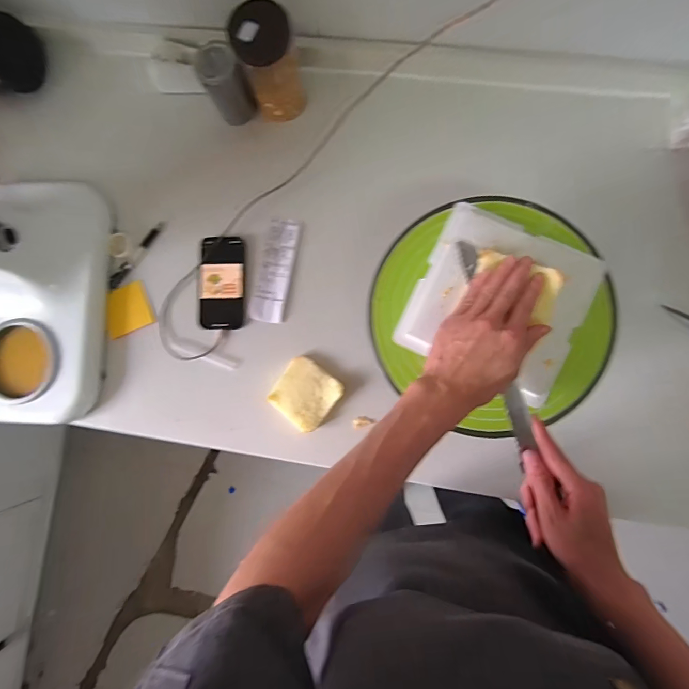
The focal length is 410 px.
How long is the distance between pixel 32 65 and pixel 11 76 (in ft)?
0.170

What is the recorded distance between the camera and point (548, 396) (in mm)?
481

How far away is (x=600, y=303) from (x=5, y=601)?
179.5cm

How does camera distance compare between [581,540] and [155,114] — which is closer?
[581,540]

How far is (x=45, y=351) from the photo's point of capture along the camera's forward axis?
2.064ft

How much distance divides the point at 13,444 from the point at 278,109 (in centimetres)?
126.7

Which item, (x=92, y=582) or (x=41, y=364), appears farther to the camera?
(x=92, y=582)

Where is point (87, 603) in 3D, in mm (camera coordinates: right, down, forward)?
(-970, 976, 1552)

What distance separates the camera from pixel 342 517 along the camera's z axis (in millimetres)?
325

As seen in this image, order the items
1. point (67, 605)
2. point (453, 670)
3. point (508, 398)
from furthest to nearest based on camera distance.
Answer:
point (67, 605), point (508, 398), point (453, 670)

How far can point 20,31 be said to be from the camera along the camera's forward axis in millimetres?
654

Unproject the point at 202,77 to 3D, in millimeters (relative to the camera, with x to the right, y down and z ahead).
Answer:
(-202, -380, 584)

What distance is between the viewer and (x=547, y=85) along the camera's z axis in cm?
61.8

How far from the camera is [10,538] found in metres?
1.277

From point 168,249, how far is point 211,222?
8.4 cm

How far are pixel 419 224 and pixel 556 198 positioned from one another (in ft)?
1.067

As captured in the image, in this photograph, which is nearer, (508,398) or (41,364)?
(508,398)

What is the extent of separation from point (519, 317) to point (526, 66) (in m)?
0.438

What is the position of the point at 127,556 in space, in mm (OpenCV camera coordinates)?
(-854, 836, 1620)

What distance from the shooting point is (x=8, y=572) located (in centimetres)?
128.7

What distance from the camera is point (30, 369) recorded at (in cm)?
63.4

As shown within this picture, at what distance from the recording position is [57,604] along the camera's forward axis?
1552mm

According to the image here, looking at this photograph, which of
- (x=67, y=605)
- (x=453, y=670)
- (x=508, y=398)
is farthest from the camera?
(x=67, y=605)
